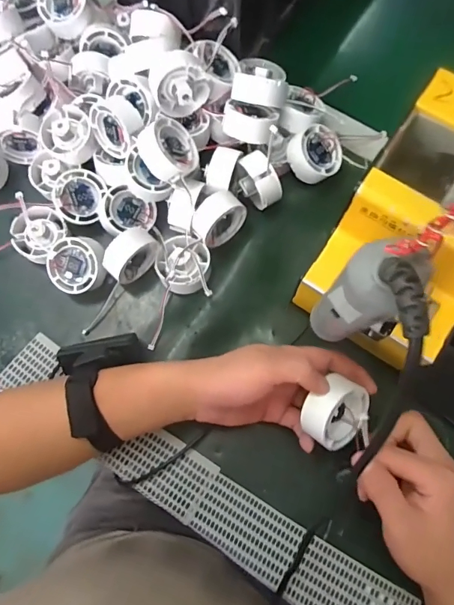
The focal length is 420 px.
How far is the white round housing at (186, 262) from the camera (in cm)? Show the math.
Edges: (182, 235), (182, 295)
Actual size ≈ 6.0 cm
Apparent size = 295 − 235 = 60 px
Distance from the camera = focal length × actual size ÷ apparent size = 420 × 6.0 ÷ 60 = 42.0 cm
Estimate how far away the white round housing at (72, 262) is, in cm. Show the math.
Edges: (46, 270), (106, 270)
Actual size ≈ 5.9 cm
Apparent size = 106 − 46 = 60 px
Distance from the camera = focal length × actual size ÷ apparent size = 420 × 5.9 ÷ 60 = 41.3 cm
